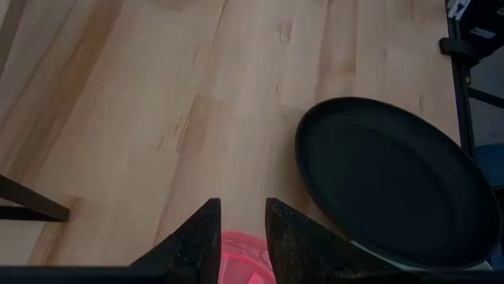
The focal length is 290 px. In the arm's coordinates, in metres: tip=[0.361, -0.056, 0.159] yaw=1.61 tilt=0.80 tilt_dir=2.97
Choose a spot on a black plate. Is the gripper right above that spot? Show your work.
Black plate: pixel (395, 183)
Where the gripper would land: (195, 261)
Offset right in the image ≈ 0.201 m
Offset up in the image ≈ 0.076 m
Image right, in the arm's axes = (cos(yaw), sin(yaw)) = (cos(1.61), sin(1.61)) = (-0.039, 0.999)
Image up, in the arm's axes = (-sin(yaw), cos(yaw)) = (-0.999, -0.039)
Move = offset right × image right + offset up × image up = 0.201 × (-0.039, 0.999) + 0.076 × (-0.999, -0.039) = (-0.084, 0.198) m
New position = tip + move = (0.361, -0.056) + (-0.084, 0.198) = (0.277, 0.142) m
Length of the move = √((-0.084)² + 0.198²) = 0.215 m
Lined up (within 0.02 m)? 0.215 ≥ 0.02, so no
